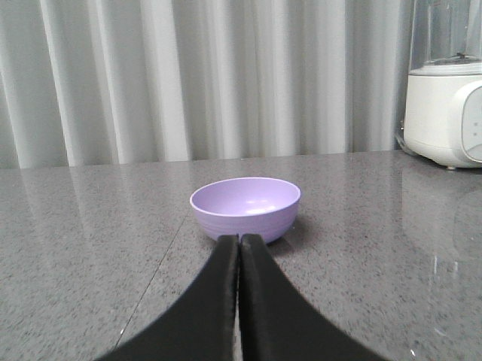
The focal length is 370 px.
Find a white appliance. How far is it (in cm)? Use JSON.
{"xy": [442, 127], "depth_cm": 64.2}
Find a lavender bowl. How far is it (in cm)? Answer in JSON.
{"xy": [253, 204], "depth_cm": 50.4}
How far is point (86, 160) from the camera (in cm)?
91.5
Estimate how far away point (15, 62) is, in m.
0.85
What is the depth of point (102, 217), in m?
0.57
